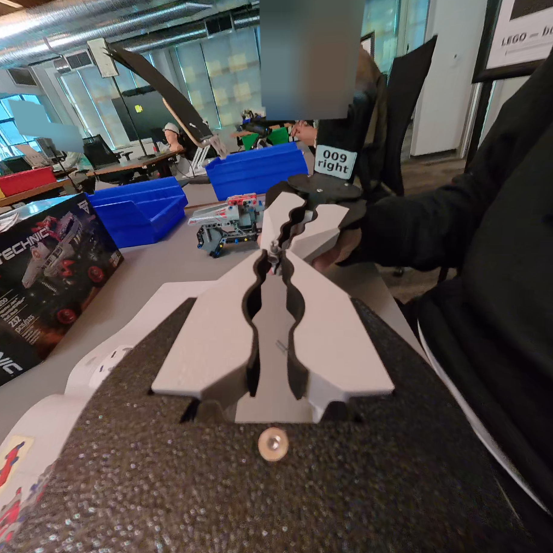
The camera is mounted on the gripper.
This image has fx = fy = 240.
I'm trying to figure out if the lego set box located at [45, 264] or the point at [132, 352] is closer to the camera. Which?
Should be the point at [132, 352].
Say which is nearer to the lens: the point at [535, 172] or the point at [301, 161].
The nearer one is the point at [535, 172].
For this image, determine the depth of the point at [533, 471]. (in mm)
159 millimetres, roughly.
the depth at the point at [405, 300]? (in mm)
Estimated at 1262 millimetres.
